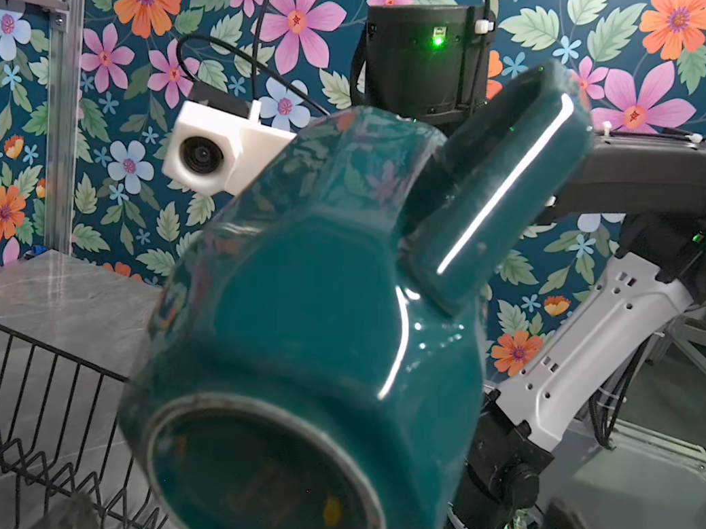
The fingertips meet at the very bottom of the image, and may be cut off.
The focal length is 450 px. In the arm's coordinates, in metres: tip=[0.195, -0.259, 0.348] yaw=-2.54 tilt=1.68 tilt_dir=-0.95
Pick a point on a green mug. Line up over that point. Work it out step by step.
Green mug: at (300, 408)
Spot straight below the gripper: (313, 528)
Offset right in the image: about -0.009 m
Offset up in the image: about -0.008 m (measured in the arm's xy plane; from this camera angle, the point appears above the landing spot)
Image right, in the arm's axes = (cos(yaw), sin(yaw)) = (cos(-2.54), sin(-2.54)) = (-0.824, -0.566)
Image up, in the arm's axes = (-sin(yaw), cos(yaw)) = (0.566, -0.824)
Move = offset right * image right + offset up * image up = -0.009 * (-0.824, -0.566) + (-0.008) * (0.566, -0.824) = (0.003, 0.012) m
Goal = tip + move = (0.195, -0.259) + (0.003, 0.012) = (0.198, -0.247) m
Length of the move = sqrt(0.003^2 + 0.012^2) = 0.012 m
Lined up before moving (within 0.02 m)? 0.012 < 0.02, so yes
